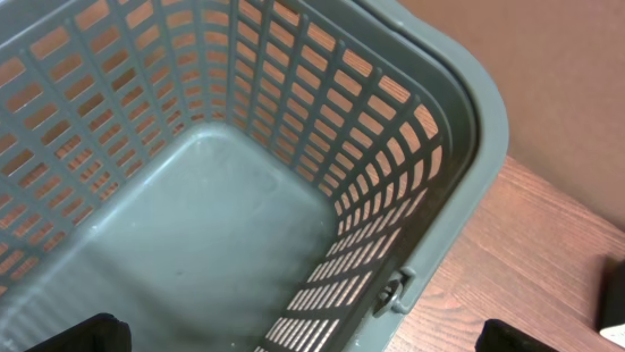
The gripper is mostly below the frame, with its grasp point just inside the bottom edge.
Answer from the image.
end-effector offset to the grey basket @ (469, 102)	Right: 0.11m / up: 0.03m / forward: 0.17m
